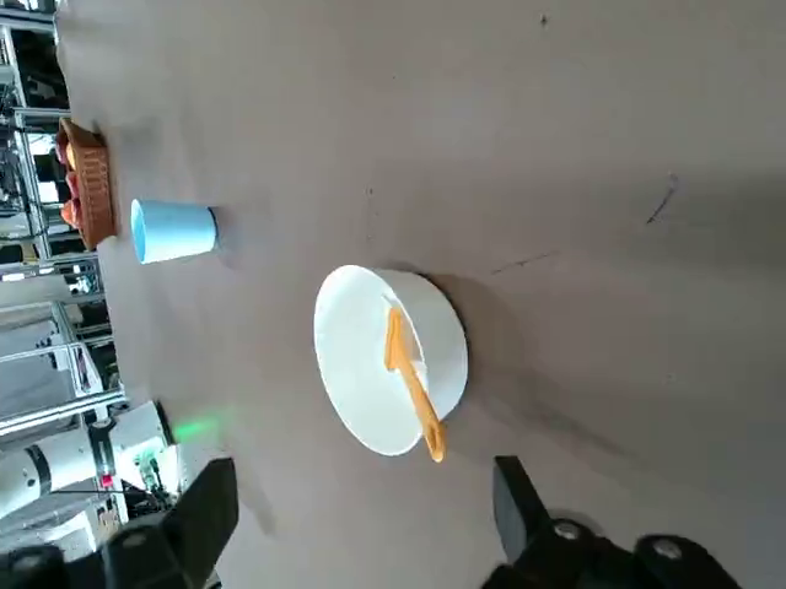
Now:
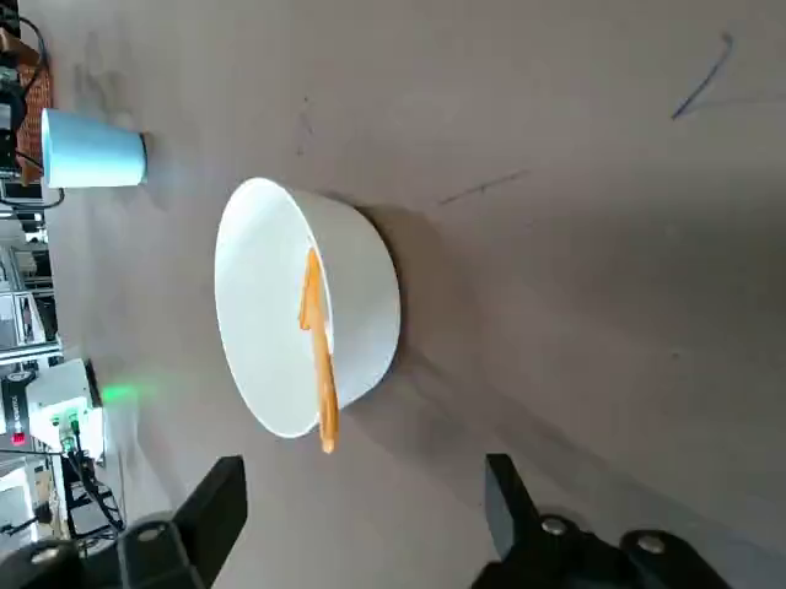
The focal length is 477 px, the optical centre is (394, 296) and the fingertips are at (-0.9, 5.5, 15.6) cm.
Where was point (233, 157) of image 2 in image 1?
[307, 231]
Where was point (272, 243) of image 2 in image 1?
[356, 306]
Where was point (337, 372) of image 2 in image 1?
[430, 404]
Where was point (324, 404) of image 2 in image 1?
[431, 429]
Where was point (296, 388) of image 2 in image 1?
[390, 416]
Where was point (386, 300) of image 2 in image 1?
[456, 346]
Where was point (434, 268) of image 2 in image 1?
[491, 320]
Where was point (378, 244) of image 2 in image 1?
[445, 303]
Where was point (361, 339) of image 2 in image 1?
[443, 378]
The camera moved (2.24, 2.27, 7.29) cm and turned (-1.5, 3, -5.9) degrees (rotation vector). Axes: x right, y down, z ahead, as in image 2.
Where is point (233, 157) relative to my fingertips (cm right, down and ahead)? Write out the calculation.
Match in image 1: (307, 231)
Lens distortion: small
Without the rotation = (307, 231) rotated by (1.5, -3, 5.9) degrees = (288, 207)
Parallax in x = 288 - 233 = 55 px
Pixels from centre = 288 - 394 = -106 px
Depth = (focal length * move right - pixels from centre * move ahead) / parallax = (477 * 2.24 - (-106) * 7.29) / 55 = (1068.48 - (-772.74)) / 55 = 1841.22 / 55 = 33.5 cm
Right of the camera = (x - centre x) * depth / focal length = (233 - 394) * 33.5 / 477 = -11.3 cm
Down from the camera = (y - centre y) * depth / focal length = (157 - 296) * 33.5 / 477 = -9.8 cm
Offset = (right, down, depth) - fingertips = (-11.3, -9.8, 33.5) - (-0.9, 5.5, 15.6) = (-10.4, -15.3, 17.9) cm
Between the fingers? no
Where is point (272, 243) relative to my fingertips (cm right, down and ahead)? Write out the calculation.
Match in image 1: (356, 306)
Lens distortion: small
Without the rotation = (356, 306) rotated by (1.5, -3, 5.9) degrees = (331, 288)
Parallax in x = 331 - 272 = 59 px
Pixels from centre = 331 - 394 = -63 px
Depth = (focal length * move right - pixels from centre * move ahead) / parallax = (477 * 2.24 - (-63) * 7.29) / 59 = (1068.48 - (-459.27)) / 59 = 1527.75 / 59 = 25.9 cm
Right of the camera = (x - centre x) * depth / focal length = (272 - 394) * 25.9 / 477 = -6.6 cm
Down from the camera = (y - centre y) * depth / focal length = (243 - 296) * 25.9 / 477 = -2.9 cm
Offset = (right, down, depth) - fingertips = (-6.6, -2.9, 25.9) - (-0.9, 5.5, 15.6) = (-5.7, -8.4, 10.3) cm
Between the fingers? no
